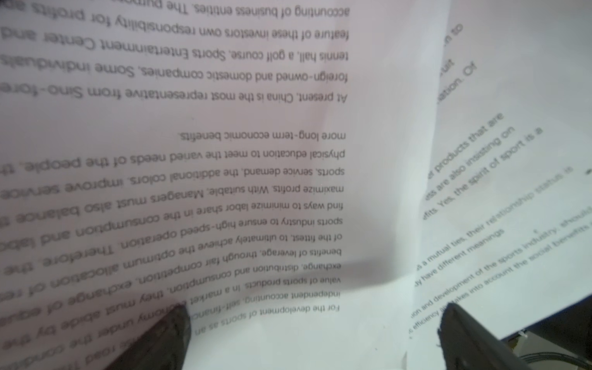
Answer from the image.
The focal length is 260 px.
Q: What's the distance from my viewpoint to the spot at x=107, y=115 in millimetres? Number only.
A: 79
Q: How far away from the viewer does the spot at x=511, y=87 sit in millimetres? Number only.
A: 88
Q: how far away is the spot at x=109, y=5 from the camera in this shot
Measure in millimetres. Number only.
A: 74
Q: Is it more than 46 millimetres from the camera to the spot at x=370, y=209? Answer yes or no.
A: yes
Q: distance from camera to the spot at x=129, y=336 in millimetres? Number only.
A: 95
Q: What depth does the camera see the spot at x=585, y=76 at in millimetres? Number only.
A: 82
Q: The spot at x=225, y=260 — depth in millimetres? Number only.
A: 107
